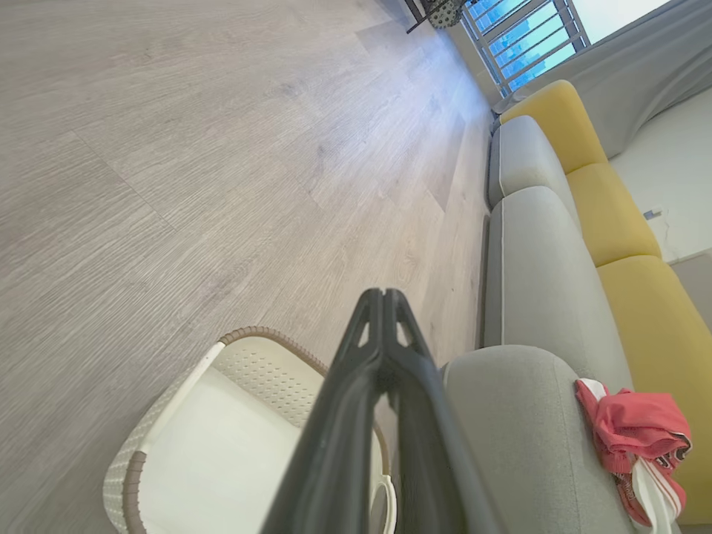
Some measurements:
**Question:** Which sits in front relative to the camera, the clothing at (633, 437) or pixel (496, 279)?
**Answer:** clothing at (633, 437)

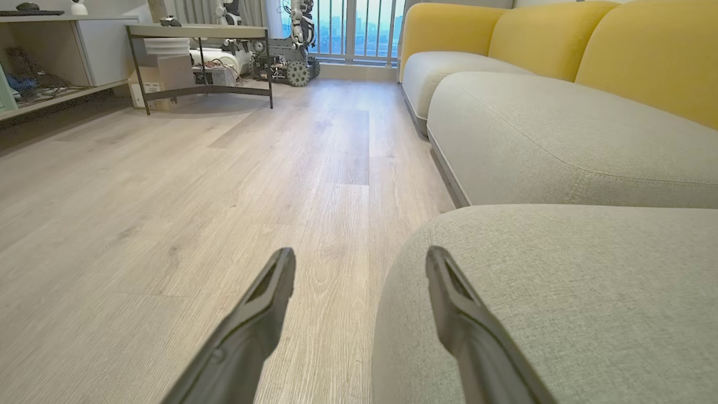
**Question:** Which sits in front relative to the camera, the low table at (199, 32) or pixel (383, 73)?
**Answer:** low table at (199, 32)

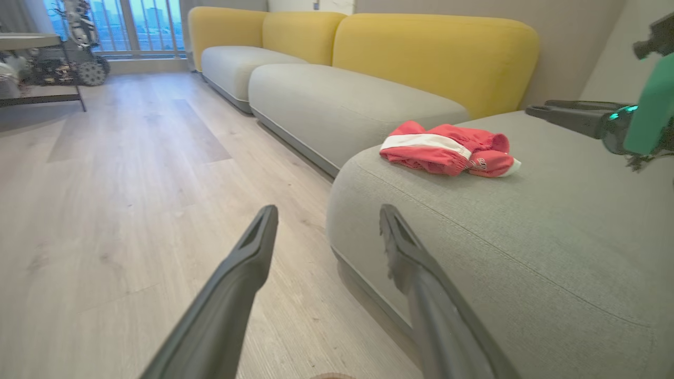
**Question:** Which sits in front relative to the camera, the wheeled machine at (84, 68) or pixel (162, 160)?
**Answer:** pixel (162, 160)

